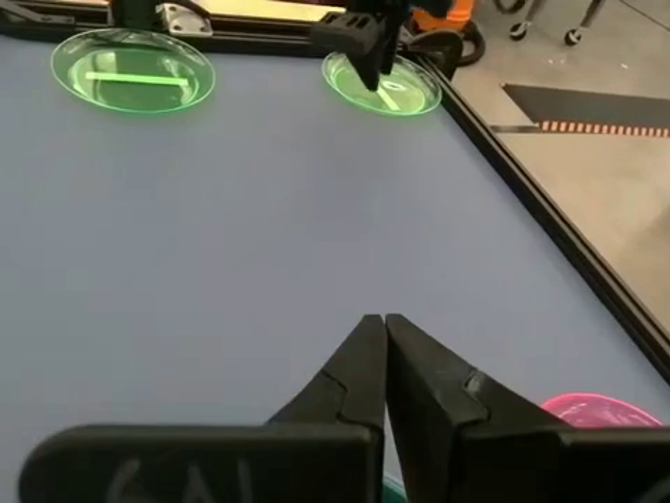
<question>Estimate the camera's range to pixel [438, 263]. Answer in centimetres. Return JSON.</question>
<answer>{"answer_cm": 38.6}</answer>
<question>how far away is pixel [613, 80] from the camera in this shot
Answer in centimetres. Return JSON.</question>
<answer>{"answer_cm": 298.8}</answer>
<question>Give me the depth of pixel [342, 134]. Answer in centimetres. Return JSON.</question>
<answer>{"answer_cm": 48.4}</answer>
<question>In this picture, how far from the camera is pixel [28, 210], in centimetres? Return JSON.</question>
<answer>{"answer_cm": 33.1}</answer>
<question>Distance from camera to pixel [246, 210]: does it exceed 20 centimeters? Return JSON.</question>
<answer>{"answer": true}</answer>
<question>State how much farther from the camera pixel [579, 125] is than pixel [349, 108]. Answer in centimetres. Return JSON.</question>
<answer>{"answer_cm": 191.3}</answer>
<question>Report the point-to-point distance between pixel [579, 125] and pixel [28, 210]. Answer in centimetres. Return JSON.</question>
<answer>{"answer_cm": 270.3}</answer>
